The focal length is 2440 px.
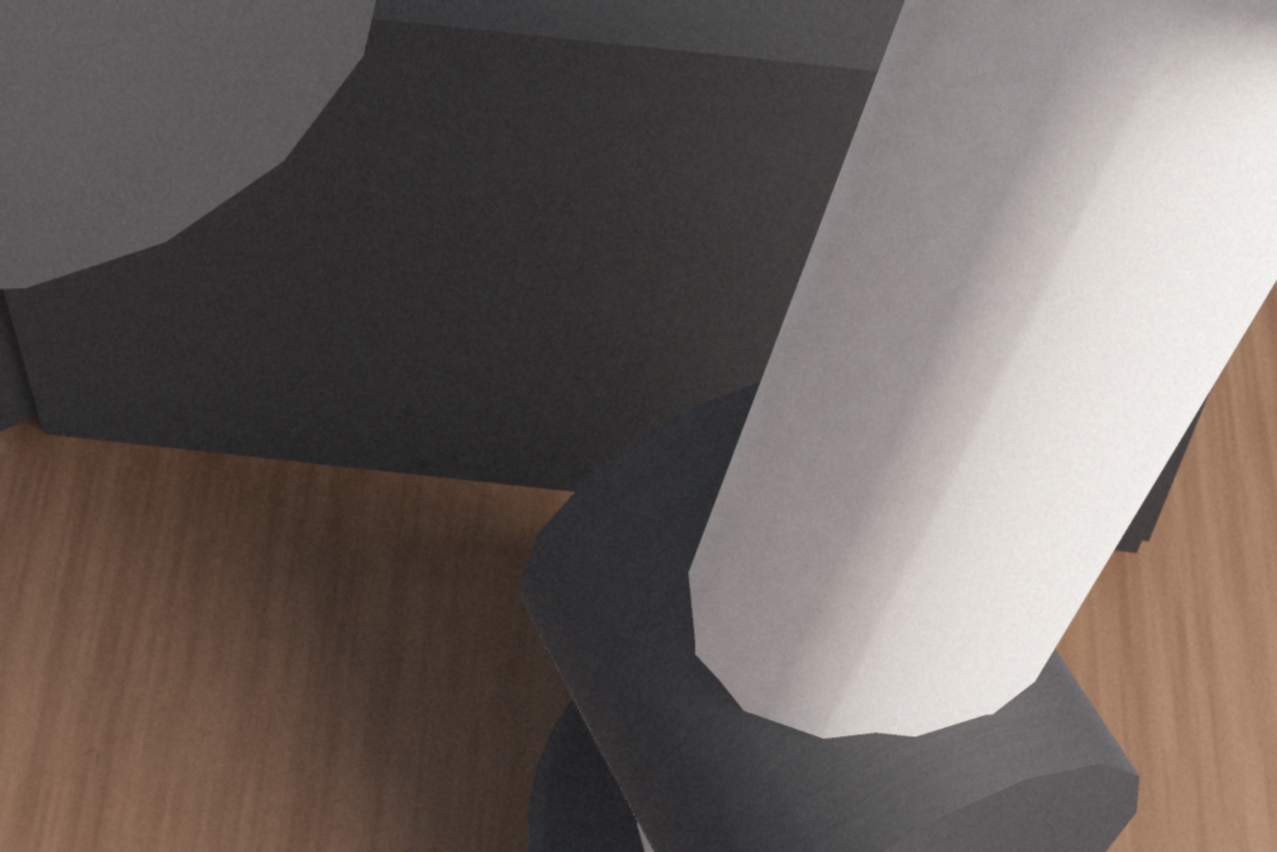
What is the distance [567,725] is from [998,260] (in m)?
0.258

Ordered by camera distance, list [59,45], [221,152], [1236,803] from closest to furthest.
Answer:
[59,45] → [221,152] → [1236,803]

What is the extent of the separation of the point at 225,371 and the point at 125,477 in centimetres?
5.3

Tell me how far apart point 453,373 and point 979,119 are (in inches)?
11.72

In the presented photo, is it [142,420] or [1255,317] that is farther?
[1255,317]

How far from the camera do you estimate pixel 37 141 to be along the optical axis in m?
0.347

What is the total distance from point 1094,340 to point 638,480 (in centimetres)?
15.4

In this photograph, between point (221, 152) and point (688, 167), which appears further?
point (688, 167)

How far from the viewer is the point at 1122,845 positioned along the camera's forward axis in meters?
0.642

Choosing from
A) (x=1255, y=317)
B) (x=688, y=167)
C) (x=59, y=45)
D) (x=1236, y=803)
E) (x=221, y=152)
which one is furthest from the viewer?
(x=1255, y=317)

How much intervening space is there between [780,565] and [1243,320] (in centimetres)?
10.4

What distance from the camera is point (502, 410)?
26.27 inches

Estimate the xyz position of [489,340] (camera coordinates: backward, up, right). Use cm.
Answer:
(-64.2, 2.2, -3.9)

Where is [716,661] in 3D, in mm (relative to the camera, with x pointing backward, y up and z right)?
(-505, -49, 16)

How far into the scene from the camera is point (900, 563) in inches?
17.66

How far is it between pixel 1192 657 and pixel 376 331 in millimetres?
241

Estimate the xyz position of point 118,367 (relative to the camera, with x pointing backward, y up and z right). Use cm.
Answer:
(-66.9, 1.6, -14.2)

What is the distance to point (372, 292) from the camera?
0.630 m

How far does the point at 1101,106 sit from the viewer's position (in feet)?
1.187

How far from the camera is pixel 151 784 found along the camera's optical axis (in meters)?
0.640

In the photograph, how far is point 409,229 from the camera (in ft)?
1.991

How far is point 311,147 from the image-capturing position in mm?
585
